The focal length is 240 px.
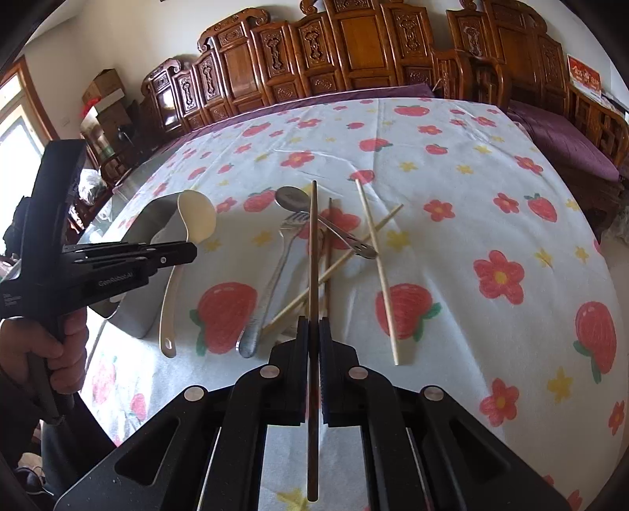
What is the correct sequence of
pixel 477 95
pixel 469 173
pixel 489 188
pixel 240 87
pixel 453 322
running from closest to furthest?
1. pixel 453 322
2. pixel 489 188
3. pixel 469 173
4. pixel 477 95
5. pixel 240 87

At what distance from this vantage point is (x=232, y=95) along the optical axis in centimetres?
114.4

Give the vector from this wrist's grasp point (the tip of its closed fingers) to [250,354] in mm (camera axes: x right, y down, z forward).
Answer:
(-54, 39, 61)

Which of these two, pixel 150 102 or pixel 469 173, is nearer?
pixel 469 173

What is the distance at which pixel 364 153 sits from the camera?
33.2cm

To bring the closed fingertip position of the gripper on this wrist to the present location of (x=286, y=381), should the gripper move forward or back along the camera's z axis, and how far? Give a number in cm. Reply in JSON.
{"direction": "back", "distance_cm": 5.1}

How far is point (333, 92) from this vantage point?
3.306 feet

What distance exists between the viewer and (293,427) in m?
0.147

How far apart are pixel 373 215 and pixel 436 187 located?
0.092m

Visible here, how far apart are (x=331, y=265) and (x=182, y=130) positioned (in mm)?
1812

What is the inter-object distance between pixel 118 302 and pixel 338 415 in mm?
360

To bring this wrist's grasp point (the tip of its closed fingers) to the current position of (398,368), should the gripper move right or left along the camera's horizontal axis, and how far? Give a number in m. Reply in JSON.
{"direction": "right", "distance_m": 0.060}

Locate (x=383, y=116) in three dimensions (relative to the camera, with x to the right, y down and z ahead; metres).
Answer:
(0.143, -0.302, 0.412)

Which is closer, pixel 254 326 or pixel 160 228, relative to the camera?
pixel 254 326

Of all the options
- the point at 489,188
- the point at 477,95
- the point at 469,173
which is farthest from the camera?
the point at 477,95

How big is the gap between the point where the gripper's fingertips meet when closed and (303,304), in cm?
7.9

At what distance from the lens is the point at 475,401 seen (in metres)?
0.122

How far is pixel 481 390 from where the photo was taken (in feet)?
0.408

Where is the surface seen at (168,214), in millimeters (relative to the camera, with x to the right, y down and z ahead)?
(-243, -86, 349)

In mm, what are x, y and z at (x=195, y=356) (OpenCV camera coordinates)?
(-114, 88, 203)

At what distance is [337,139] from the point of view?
38.3 centimetres

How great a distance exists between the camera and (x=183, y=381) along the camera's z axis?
0.622ft

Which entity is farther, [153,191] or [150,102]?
[150,102]

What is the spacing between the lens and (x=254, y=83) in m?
1.066

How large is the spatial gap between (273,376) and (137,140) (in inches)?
83.98

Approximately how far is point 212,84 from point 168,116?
51.7 cm

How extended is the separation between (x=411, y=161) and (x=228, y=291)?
0.287 metres
